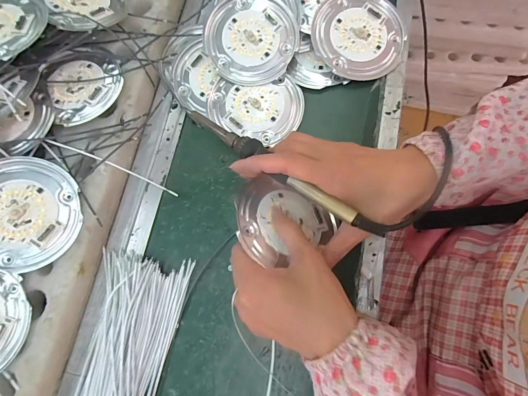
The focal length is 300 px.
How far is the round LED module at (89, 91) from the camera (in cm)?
32.9
